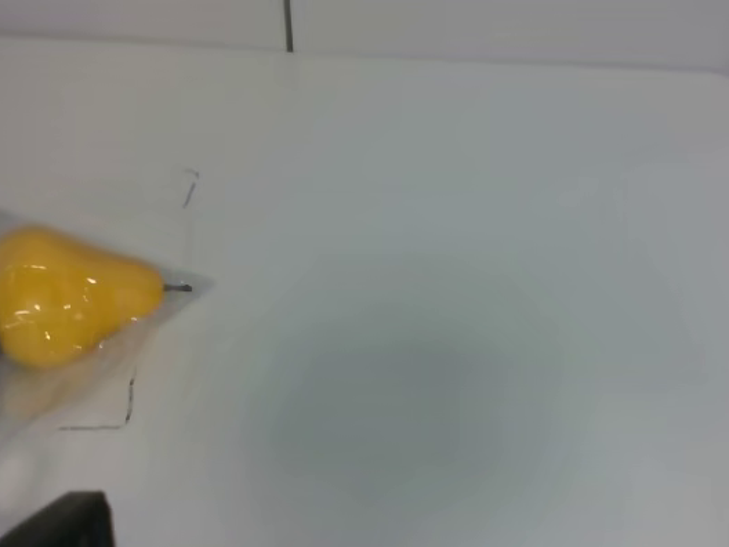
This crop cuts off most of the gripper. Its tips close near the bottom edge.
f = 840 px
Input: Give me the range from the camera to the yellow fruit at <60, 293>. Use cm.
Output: 44.7
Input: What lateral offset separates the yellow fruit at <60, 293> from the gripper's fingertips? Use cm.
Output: left 17.4
